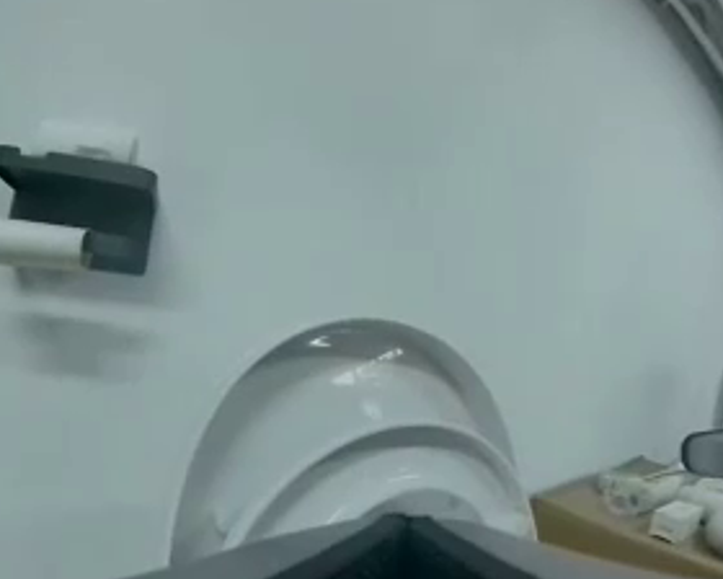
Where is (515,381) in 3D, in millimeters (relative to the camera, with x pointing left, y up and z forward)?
(-296, -175, 701)

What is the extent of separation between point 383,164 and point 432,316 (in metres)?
0.254

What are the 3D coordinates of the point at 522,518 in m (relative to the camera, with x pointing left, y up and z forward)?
(-0.172, -0.246, 0.355)

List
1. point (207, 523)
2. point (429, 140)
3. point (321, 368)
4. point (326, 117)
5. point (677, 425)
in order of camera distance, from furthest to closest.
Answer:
point (677, 425)
point (429, 140)
point (326, 117)
point (321, 368)
point (207, 523)

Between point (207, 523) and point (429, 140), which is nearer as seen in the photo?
point (207, 523)

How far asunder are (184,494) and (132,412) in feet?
0.791

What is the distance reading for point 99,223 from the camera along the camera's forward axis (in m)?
0.397

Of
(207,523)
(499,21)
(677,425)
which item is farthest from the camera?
(677,425)

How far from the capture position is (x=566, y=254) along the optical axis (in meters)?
0.804

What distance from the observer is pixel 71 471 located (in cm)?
37.6

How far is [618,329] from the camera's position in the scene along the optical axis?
2.964 ft

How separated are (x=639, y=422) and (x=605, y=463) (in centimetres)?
21.8

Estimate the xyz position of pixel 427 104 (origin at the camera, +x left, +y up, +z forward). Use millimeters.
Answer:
(-111, 325, 649)

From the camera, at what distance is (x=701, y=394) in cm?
126.0

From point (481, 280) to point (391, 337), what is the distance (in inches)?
14.71

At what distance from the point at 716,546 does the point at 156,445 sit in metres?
0.866

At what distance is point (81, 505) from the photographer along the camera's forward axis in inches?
14.76

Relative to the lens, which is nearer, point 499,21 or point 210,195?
point 210,195

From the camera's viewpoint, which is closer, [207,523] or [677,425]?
[207,523]

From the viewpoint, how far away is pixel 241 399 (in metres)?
0.288

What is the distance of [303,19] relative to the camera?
1.808ft

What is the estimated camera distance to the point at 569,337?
792 millimetres

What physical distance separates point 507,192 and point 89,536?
0.864 metres
